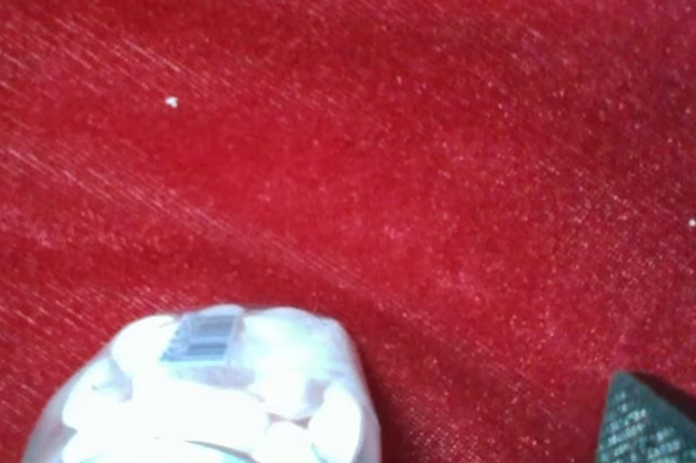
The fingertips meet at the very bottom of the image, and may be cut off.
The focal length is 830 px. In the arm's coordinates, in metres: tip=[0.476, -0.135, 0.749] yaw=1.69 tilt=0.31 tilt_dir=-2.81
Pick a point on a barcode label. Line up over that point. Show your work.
Barcode label: pixel (201, 341)
Going straight down, the gripper lands at: (287, 392)
Gap right in the image ≈ -0.011 m
Gap up in the image ≈ 0.015 m
Image right, in the arm's axes = (cos(yaw), sin(yaw)) = (cos(1.69), sin(1.69)) = (-0.119, 0.993)
Image up, in the arm's axes = (-sin(yaw), cos(yaw)) = (-0.993, -0.119)
Move = gap right * image right + gap up * image up = -0.011 * (-0.119, 0.993) + 0.015 * (-0.993, -0.119) = (-0.014, -0.013) m
New position = tip + move = (0.476, -0.135) + (-0.014, -0.013) = (0.462, -0.148) m
Length of the move = sqrt((-0.014)^2 + (-0.013)^2) = 0.019 m
Lined up before moving (within 0.02 m)? 0.019 < 0.02, so yes
